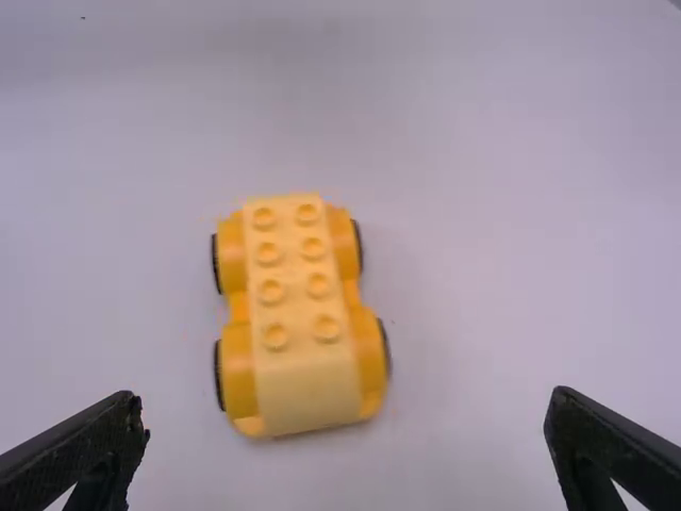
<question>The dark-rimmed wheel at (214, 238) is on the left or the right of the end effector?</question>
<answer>Left.</answer>
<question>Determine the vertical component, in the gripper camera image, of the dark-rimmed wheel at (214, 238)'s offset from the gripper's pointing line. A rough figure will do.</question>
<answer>Up by 4 millimetres.</answer>
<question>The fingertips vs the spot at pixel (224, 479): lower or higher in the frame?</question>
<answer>Higher.</answer>
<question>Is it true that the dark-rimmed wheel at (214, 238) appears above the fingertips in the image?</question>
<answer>Yes.</answer>
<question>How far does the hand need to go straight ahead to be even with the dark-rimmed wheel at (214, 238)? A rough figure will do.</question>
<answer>91 millimetres.</answer>
